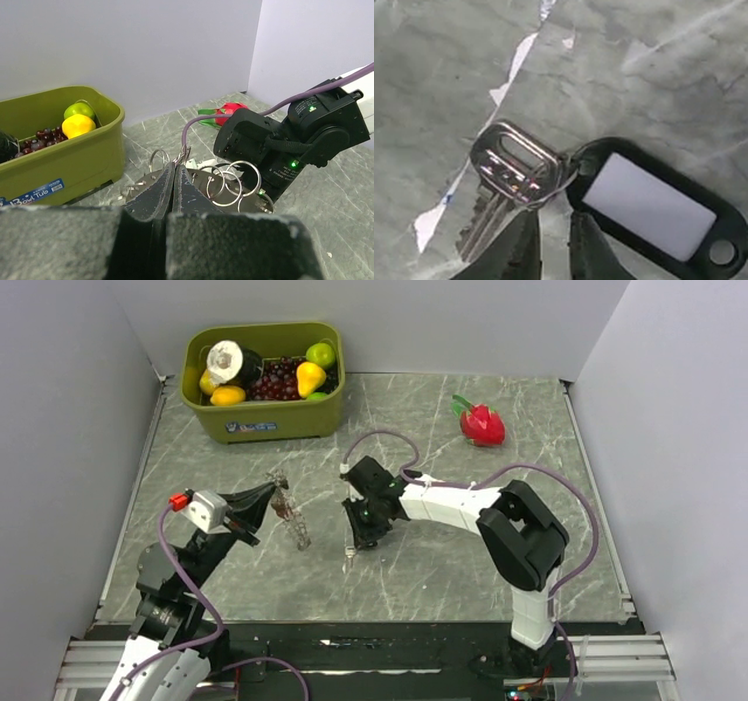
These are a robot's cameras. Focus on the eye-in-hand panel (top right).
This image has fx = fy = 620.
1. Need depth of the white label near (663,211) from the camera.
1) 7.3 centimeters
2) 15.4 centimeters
2
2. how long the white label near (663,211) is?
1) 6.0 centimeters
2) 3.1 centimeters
2
